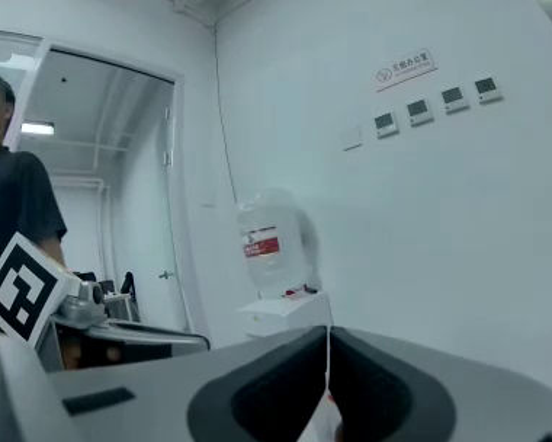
Any idea how far pixel (414, 335) is from pixel (358, 266) (millimeters)? -> 358 millimeters
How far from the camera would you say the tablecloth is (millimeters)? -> I don't see any tablecloth in this image.
distance camera the dispenser
Answer in millimeters. -> 755 millimeters
I need the actual distance from pixel (345, 51) to pixel (176, 57), not the on-screen one. Answer in millimeters. -> 1363 millimeters
